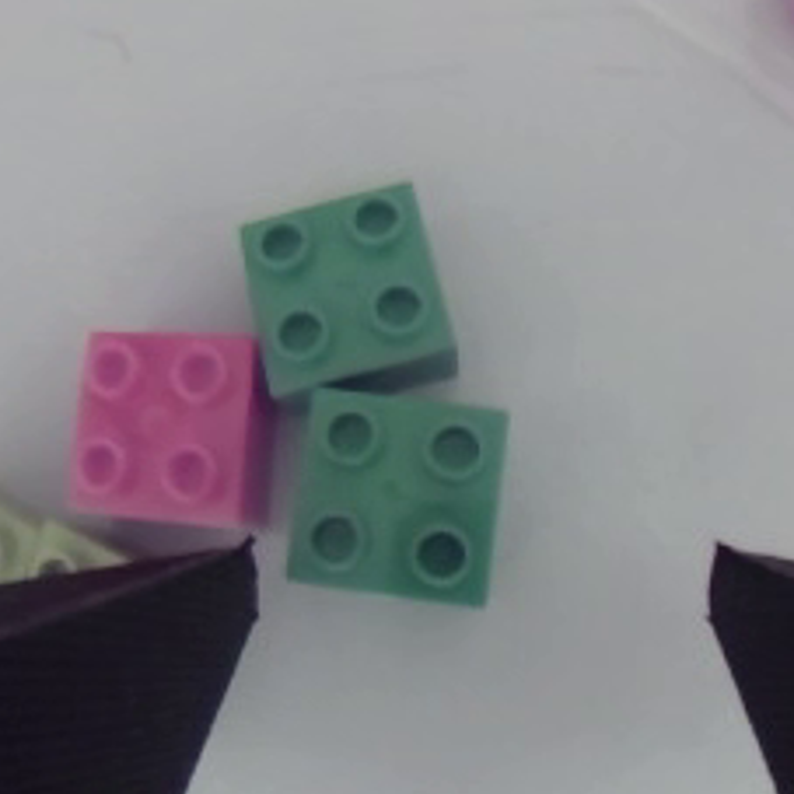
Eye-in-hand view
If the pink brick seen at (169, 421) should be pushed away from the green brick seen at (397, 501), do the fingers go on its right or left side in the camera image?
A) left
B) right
B
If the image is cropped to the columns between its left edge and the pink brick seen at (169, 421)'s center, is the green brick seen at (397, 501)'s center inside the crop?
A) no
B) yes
A
